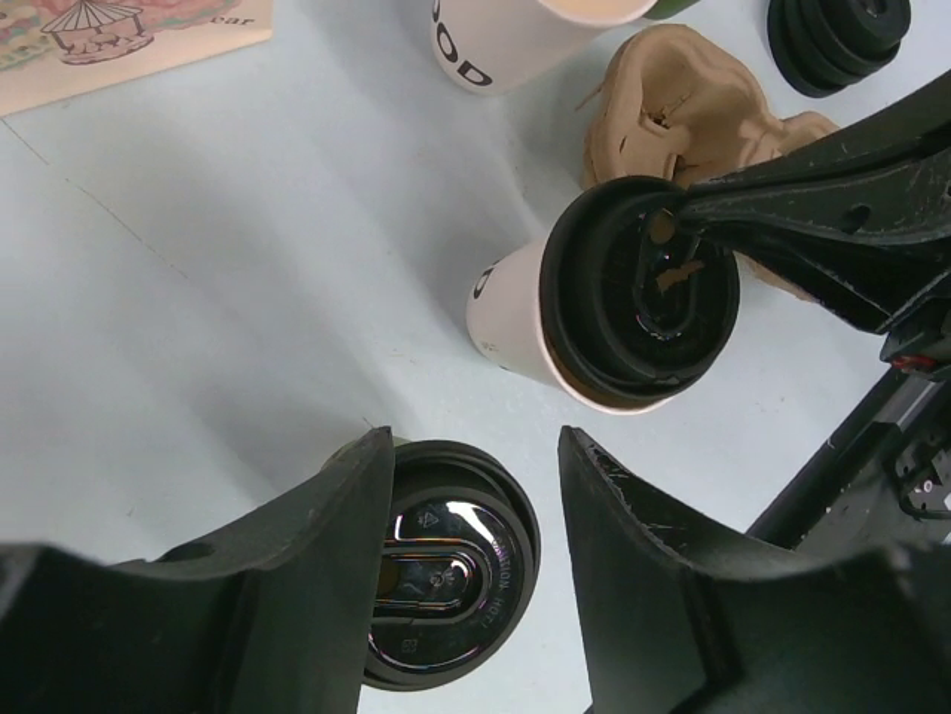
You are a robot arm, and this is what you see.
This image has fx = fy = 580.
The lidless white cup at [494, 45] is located 8 in from the end effector's fingertips.
